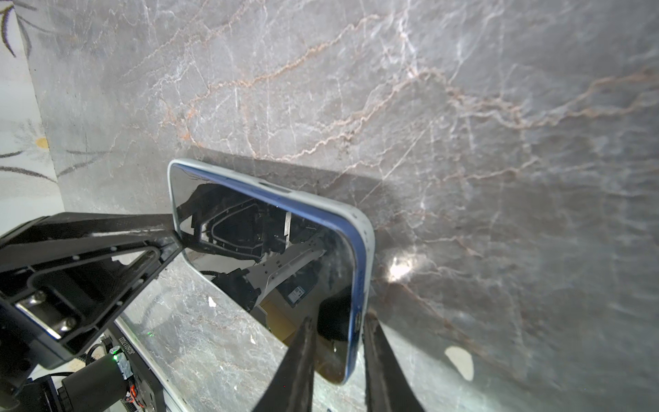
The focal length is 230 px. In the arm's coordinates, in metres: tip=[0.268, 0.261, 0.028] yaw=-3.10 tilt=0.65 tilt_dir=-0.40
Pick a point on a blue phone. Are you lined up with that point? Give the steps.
Blue phone: at (282, 246)
Where the gripper would land if lowered straight down: (337, 328)
Gap right in the picture ≈ -0.031 m
Gap up in the picture ≈ 0.025 m
Picture right, in the arm's axes = (cos(yaw), sin(yaw)) = (cos(-3.10), sin(-3.10)) = (-0.999, -0.042)
Picture up, in the arm's axes = (-sin(yaw), cos(yaw)) = (0.042, -0.999)
Move = gap right × picture right + gap up × picture up = -0.031 × (-0.999, -0.042) + 0.025 × (0.042, -0.999) = (0.032, -0.024) m
Goal = tip + move = (0.268, 0.261) + (0.032, -0.024) = (0.300, 0.237) m
Distance to move = √(0.032² + (-0.024)²) = 0.040 m
Lined up (within 0.02 m)? 0.040 ≥ 0.02, so no
